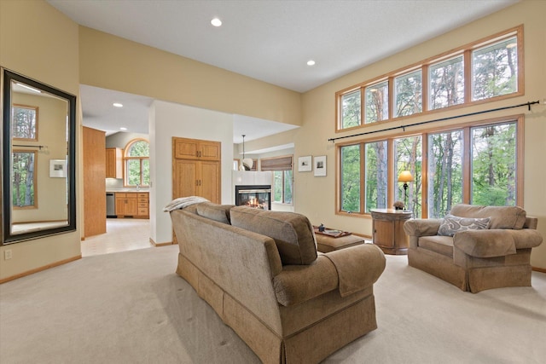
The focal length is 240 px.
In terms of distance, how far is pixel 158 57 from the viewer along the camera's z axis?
425 cm

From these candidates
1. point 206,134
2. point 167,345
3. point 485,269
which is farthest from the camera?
point 206,134

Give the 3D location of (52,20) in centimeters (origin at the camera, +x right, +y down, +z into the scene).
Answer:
(-296, -217, 322)

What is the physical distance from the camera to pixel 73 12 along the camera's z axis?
332 cm

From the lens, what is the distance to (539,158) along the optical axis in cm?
304

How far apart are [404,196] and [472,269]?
79.3 inches

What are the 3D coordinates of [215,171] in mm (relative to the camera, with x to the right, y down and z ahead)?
(-1199, -213, 5000)

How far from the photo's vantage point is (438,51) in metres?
3.94

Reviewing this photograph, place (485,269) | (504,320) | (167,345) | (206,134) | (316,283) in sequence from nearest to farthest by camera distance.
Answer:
(316,283) → (167,345) → (504,320) → (485,269) → (206,134)

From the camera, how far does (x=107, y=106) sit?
15.2 ft

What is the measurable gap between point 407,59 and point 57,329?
584 centimetres

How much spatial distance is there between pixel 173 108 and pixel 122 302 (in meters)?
3.37

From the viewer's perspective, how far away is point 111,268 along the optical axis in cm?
321

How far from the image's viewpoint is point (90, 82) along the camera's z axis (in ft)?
12.1

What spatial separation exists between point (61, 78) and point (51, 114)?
0.53 m

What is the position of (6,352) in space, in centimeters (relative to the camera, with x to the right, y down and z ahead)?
(-178, 114, 160)

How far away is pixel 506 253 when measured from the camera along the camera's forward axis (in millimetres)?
2430

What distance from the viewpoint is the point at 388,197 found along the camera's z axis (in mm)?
4746

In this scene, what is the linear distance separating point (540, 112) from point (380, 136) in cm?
213

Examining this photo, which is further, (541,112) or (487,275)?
(541,112)

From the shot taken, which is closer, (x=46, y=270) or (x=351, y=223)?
(x=46, y=270)

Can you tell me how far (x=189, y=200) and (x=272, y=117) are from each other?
12.2ft

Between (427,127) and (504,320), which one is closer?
(504,320)
